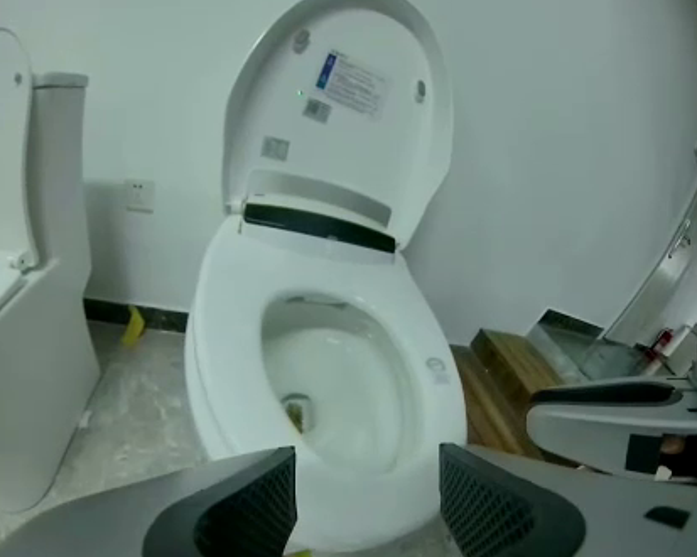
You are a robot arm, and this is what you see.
Q: Please estimate how far the spot at pixel (358, 535) lies from the seat near (228, 351). Report lengths in cm. A rough figure will do. Write numbers in words.
A: twenty-one centimetres
Q: Could you estimate how far the spot at pixel (324, 405) is from the camera in cm? A rough figure will do. Write numbers in words.
A: fifty centimetres
Q: is the seat near (228, 351) behind the spot at pixel (466, 252) depth-wise
A: nope
Q: quick check: the spot at pixel (547, 210) or the spot at pixel (358, 535) closer to cam?
A: the spot at pixel (358, 535)
Q: What margin of depth does the spot at pixel (151, 333) have over the spot at pixel (377, 100) in cm? A rough figure will do. Write numbers in words.
A: twenty-four centimetres
Q: Length of the straight line joining the spot at pixel (539, 350) and the spot at pixel (151, 333) in cm? A rough figure will do. Write numbers in words.
A: one hundred sixty-two centimetres
Q: How far away does the spot at pixel (539, 350) sit from the point where this was shot in cm? A rough figure will do. Write numbers in words.
A: one hundred one centimetres
